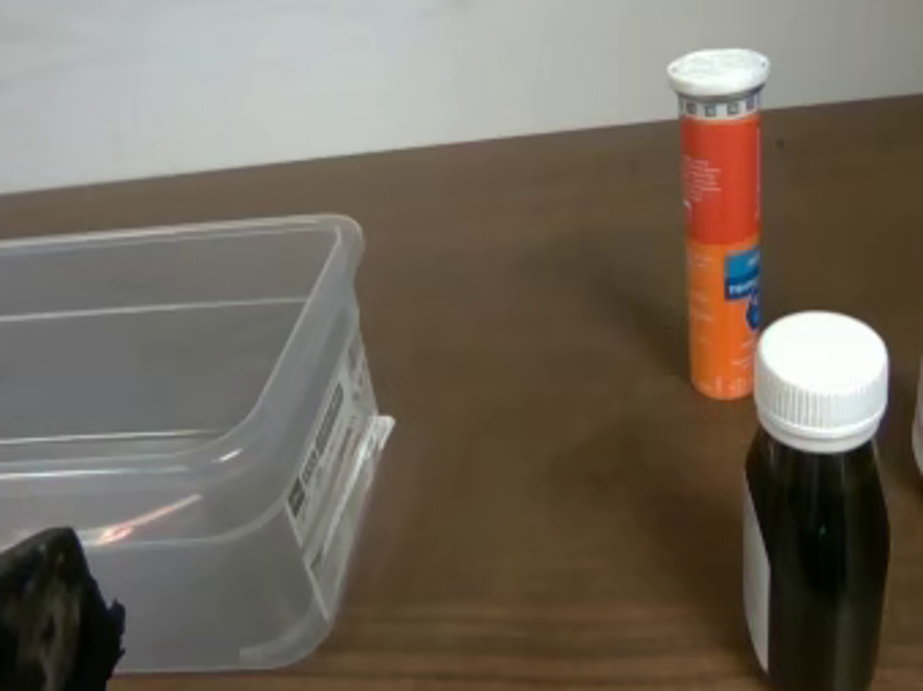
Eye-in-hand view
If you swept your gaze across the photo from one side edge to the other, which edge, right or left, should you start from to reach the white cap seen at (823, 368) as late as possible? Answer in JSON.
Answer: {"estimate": "left"}
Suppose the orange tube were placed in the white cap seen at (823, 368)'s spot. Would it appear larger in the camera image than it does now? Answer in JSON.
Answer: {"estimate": "yes"}
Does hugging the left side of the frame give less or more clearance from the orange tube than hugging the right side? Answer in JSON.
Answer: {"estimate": "more"}
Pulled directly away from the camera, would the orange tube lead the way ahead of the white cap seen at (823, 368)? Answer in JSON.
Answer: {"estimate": "yes"}
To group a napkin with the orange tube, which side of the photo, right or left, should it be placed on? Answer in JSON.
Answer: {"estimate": "right"}
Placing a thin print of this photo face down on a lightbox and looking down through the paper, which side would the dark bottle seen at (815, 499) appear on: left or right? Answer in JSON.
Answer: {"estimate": "left"}
